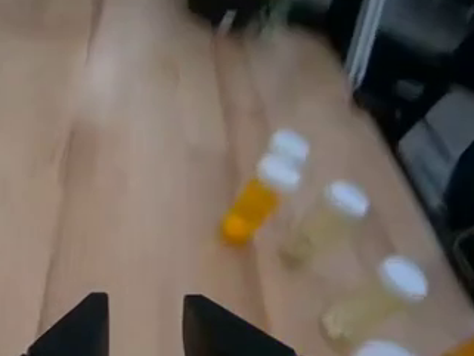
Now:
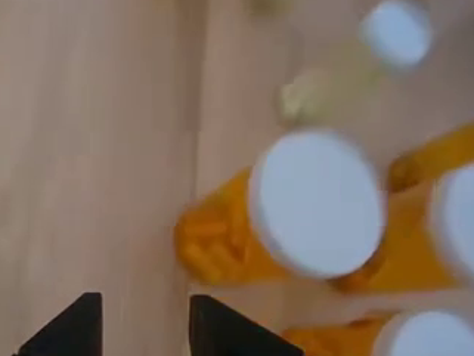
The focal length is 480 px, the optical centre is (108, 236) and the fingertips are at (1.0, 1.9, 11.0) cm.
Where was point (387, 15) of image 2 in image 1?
[393, 267]
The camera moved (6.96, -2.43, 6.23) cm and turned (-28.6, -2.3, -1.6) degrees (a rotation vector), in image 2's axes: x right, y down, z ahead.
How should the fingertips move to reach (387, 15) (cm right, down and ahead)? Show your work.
In image 1: (393, 267)
Lens distortion: small
Corrected for the turn = (393, 267) rotated by (28.6, 2.3, 1.6) degrees = (452, 20)
Parallax in x = 452 − 387 = 65 px
Pixels from centre = 452 − 108 = 344 px
Depth = (focal length × move right − pixels from centre × move ahead) ÷ parallax = (480 × 6.96 − 344 × 6.23) ÷ 65 = (3340.8 − 2143.12) ÷ 65 = 1197.68 ÷ 65 = 18.4 cm
Right of the camera ≈ 10.8 cm
Down from the camera ≈ -8.6 cm
From the fingertips = (right, down, depth) − fingertips = (10.8, -8.6, 18.4) − (1.0, 1.9, 11.0) = (9.8, -10.5, 7.4) cm
Between the fingers? no
